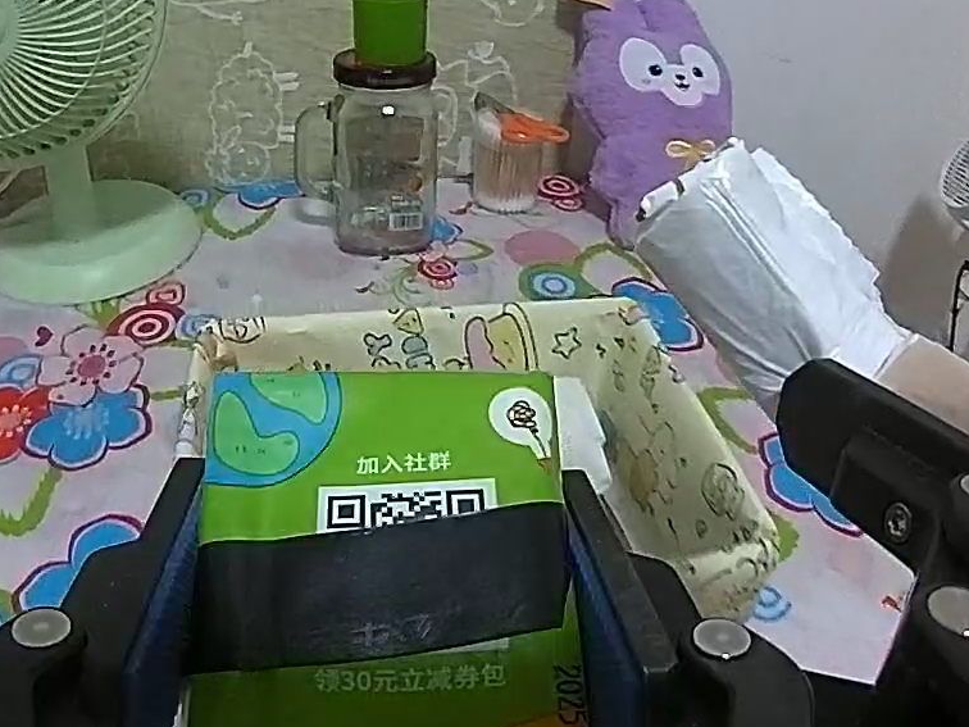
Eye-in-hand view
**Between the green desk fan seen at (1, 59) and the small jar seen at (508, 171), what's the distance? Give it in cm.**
around 38.9 cm

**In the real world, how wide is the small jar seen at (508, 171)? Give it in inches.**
around 2.6 in

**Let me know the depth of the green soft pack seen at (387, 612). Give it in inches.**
around 3.5 in

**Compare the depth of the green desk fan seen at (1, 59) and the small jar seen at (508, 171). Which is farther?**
the small jar

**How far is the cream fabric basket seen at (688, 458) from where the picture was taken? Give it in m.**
around 0.275 m

